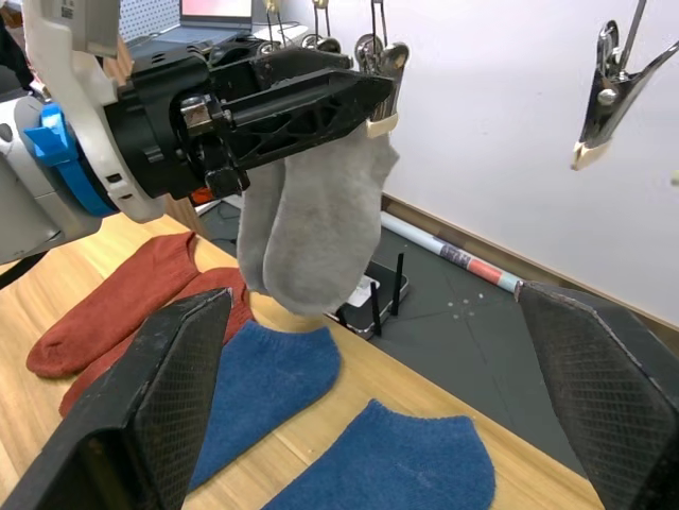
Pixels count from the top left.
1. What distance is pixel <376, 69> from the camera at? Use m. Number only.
0.185
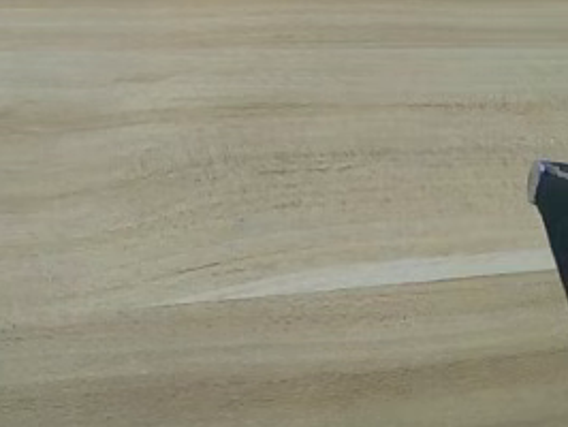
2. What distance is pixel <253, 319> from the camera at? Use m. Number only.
0.160
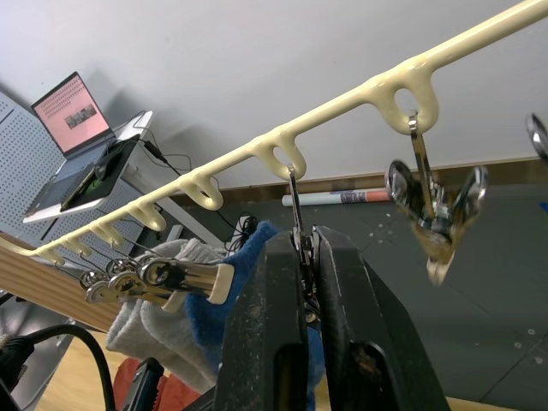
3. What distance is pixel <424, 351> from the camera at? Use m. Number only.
0.062
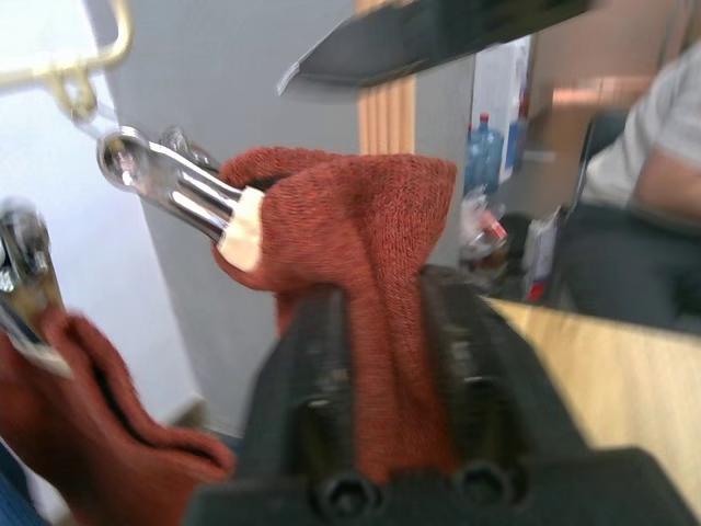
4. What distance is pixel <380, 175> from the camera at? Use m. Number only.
0.099
